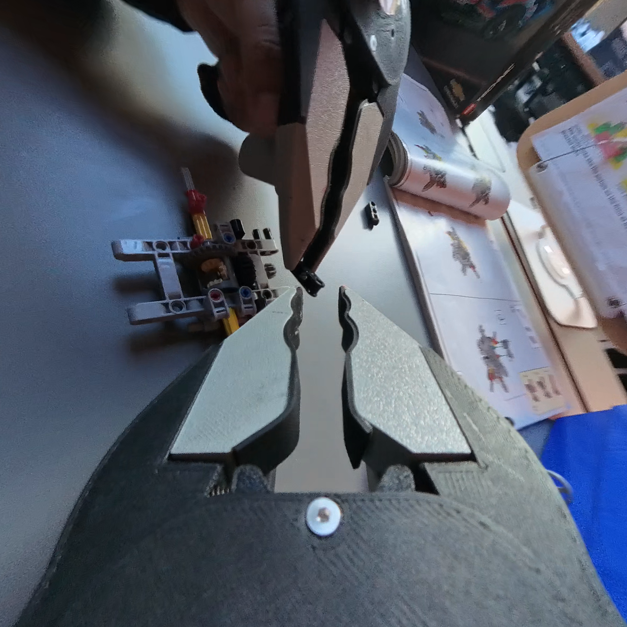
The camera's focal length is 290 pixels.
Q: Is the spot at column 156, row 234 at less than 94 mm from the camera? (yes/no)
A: No
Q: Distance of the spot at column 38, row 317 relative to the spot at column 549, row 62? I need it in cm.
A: I'd say 255.0 cm.
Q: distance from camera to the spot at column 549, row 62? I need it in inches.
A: About 64.5 in from the camera.
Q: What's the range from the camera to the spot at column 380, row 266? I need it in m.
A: Roughly 0.256 m.
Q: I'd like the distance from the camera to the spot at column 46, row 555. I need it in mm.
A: I'd say 103 mm.
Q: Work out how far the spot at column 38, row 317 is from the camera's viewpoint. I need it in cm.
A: Roughly 12.8 cm from the viewpoint.
